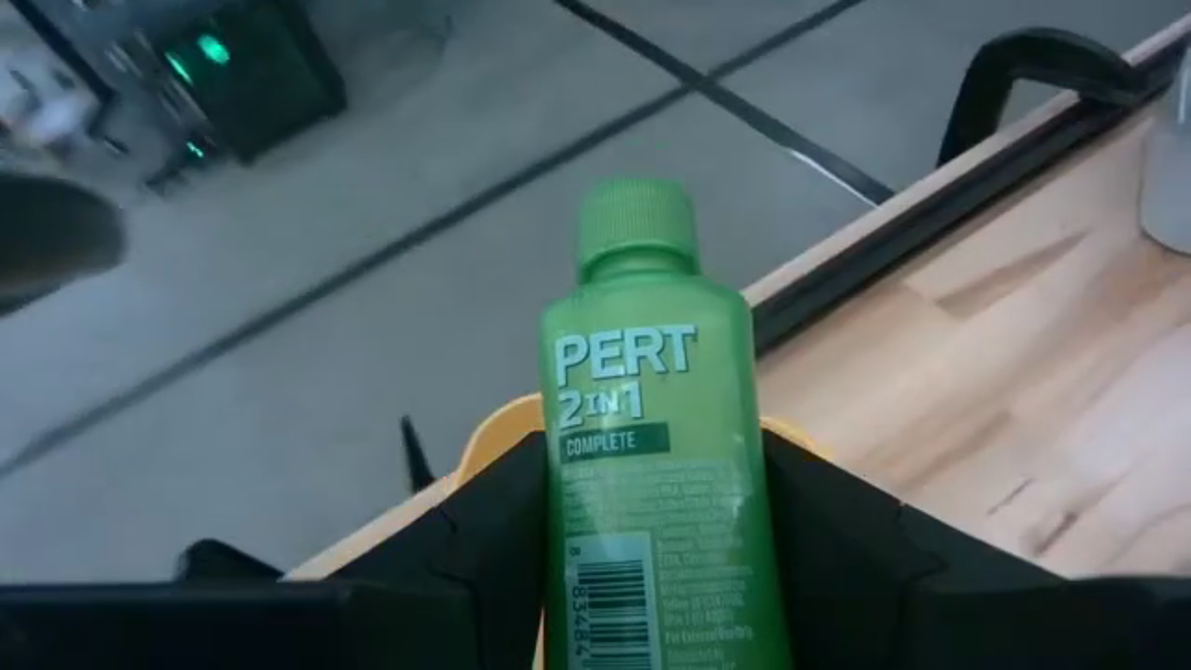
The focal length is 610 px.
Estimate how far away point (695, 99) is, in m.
2.02
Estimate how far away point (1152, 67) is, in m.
0.38
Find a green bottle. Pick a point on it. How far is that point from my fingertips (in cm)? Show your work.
Where the fingertips would meet: pixel (655, 446), depth ~ 11.0 cm
Green bottle: pixel (663, 589), depth ~ 8.2 cm
Forward = object depth - fingertip depth = 8.2 - 11.0 = -2.8 cm
Right of the fingertips ~ -0.1 cm
Down from the fingertips ~ 1.5 cm
Straight-line distance = sqrt(forward**2 + right**2 + down**2) = sqrt((-2.8)**2 + (-0.1)**2 + 1.5**2) = 3.2 cm
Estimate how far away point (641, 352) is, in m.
0.09
